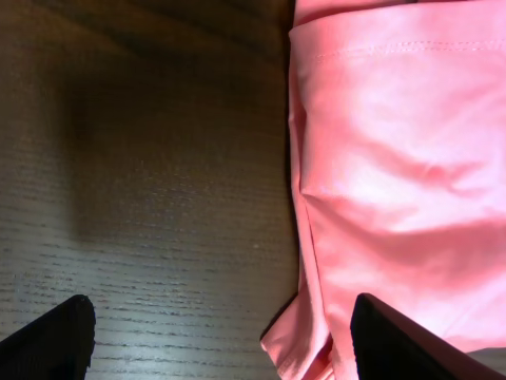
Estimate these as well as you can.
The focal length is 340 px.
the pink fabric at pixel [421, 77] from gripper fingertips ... 5.4 inches
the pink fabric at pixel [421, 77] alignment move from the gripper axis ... right: 3.6 inches and up: 2.0 inches
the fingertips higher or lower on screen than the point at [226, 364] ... higher
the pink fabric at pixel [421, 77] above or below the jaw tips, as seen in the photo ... above
